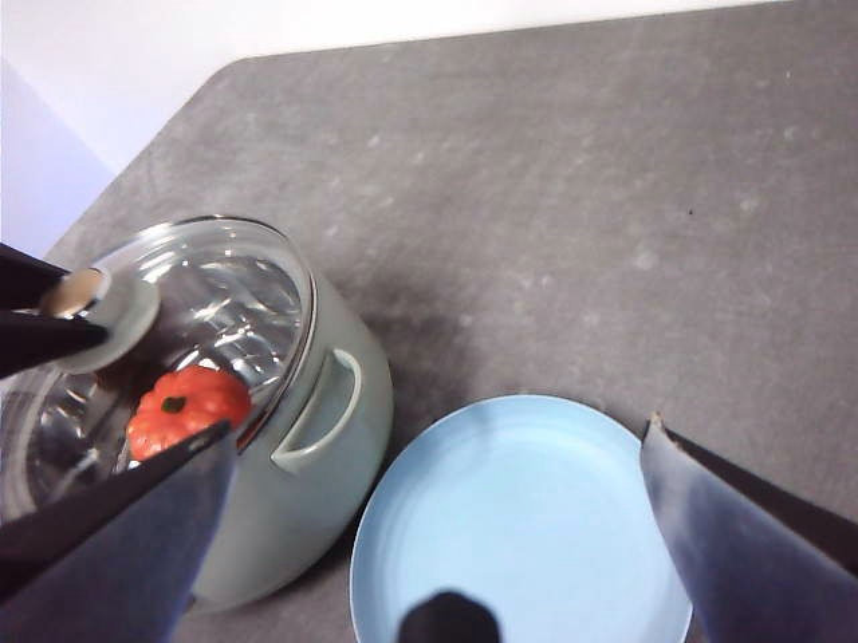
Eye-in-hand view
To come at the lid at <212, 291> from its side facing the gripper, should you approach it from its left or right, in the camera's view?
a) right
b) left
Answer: a) right
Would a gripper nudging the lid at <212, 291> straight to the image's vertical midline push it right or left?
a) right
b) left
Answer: a) right
